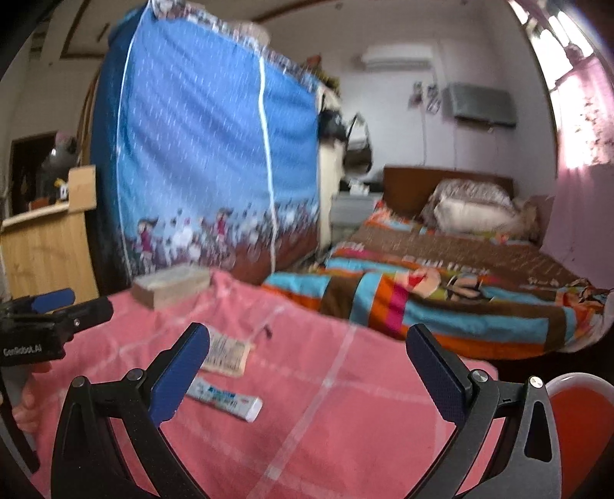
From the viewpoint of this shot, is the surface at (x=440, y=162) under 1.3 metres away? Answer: No.
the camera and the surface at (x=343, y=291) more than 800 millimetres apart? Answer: No.
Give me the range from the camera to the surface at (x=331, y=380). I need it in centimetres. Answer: Roughly 19.1 centimetres.
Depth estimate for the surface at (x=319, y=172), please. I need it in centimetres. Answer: Roughly 185.6 centimetres.
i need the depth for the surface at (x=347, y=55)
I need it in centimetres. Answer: Roughly 202.9 centimetres.
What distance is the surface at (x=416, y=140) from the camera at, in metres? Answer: Roughly 2.031 metres.
